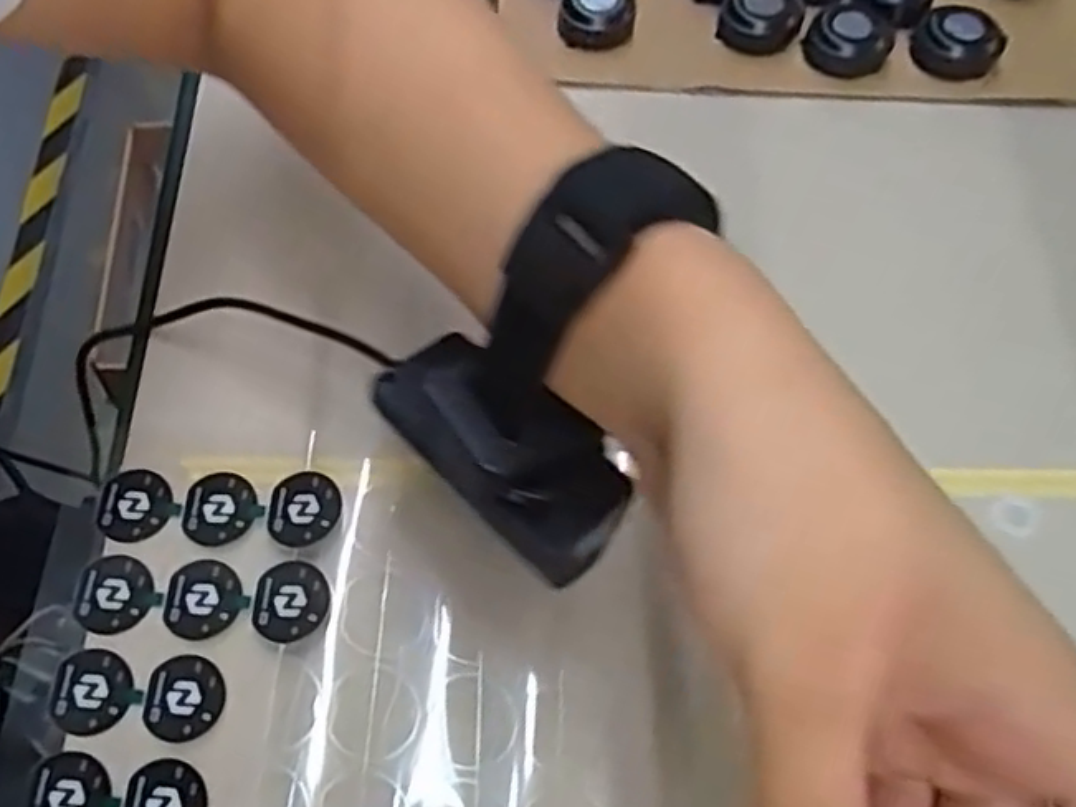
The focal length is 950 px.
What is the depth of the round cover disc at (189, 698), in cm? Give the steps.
Endpoints: (184, 655), (184, 742)
Physical span ≈ 2.5 cm
Span in pixels = 742 − 655 = 87 px
Distance = focal length × physical span / span in pixels = 950 × 2.5 / 87 = 27.3 cm
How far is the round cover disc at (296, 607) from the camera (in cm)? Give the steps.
Endpoints: (291, 560), (291, 643)
Physical span ≈ 2.4 cm
Span in pixels = 643 − 560 = 83 px
Distance = focal length × physical span / span in pixels = 950 × 2.4 / 83 = 27.5 cm
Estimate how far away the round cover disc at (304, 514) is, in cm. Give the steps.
Endpoints: (305, 470), (305, 547)
Physical span ≈ 2.3 cm
Span in pixels = 547 − 470 = 77 px
Distance = focal length × physical span / span in pixels = 950 × 2.3 / 77 = 28.4 cm
